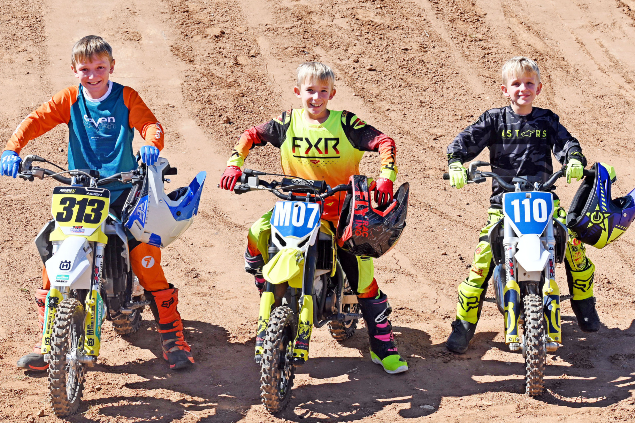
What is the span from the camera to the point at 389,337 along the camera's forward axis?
11.3 m

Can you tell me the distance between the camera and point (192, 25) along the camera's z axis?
965 inches

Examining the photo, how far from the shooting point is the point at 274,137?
35.7 feet

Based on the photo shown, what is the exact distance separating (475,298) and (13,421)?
4.02 metres

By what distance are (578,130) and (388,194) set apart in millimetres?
11410

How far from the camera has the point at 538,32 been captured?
24814mm

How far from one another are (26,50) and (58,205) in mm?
13837

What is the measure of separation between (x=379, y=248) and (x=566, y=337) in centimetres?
300

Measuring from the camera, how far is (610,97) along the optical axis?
22.4 m

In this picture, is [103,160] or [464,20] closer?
[103,160]

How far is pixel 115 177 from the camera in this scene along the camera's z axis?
10.1 metres

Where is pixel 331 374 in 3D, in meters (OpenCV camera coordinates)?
(0.10, 1.23, 11.20)

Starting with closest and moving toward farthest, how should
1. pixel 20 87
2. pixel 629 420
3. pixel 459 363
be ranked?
pixel 629 420 → pixel 459 363 → pixel 20 87

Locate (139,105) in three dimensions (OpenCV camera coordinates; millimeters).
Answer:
(-1336, -793, 11060)

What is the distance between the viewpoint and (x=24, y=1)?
25022 millimetres

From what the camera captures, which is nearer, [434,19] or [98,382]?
[98,382]

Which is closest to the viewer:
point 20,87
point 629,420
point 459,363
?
point 629,420

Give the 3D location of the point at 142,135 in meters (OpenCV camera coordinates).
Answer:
(-1.29, -0.56, 10.87)

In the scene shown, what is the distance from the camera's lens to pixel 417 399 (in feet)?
34.1

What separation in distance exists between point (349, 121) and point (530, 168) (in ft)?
5.05

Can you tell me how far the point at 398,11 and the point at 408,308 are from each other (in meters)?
12.5

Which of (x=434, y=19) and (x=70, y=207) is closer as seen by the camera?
(x=70, y=207)

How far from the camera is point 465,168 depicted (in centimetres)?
1082
